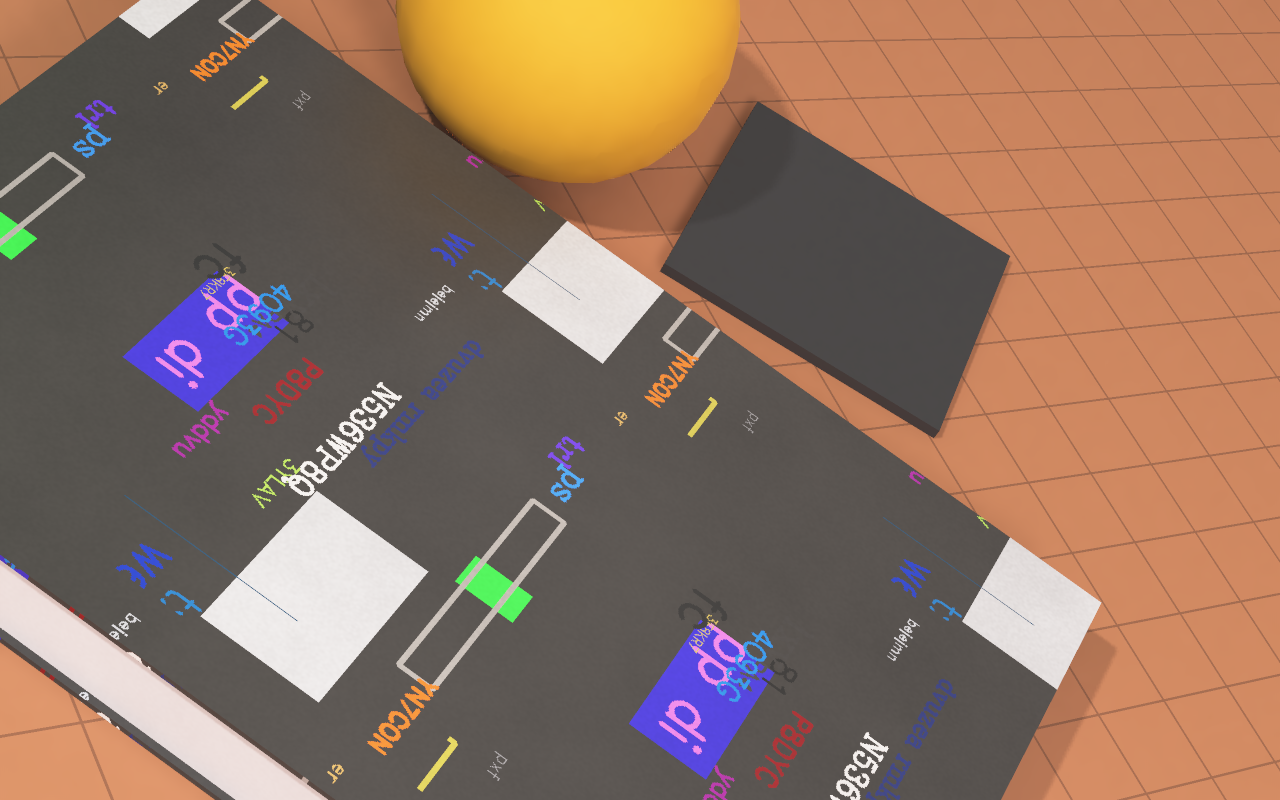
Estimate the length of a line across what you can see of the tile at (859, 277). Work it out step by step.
Physical size ≈ 6.2 cm
Edge pixels: (708, 186), (972, 346)
Size in the image = sqrt((972 - 708)^2 + (346 - 186)^2) = 309 px
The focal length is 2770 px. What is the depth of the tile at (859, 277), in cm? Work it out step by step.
Distance = focal length * physical size / size in the image = 2770 * 6.2 / 309 = 55.6 cm
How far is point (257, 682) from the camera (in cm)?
41.1
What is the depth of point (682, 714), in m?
0.442
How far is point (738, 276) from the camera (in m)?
0.542
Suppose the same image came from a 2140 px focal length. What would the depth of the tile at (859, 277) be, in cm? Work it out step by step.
Distance = focal length * physical size / size in the image = 2140 * 6.2 / 309 = 42.9 cm
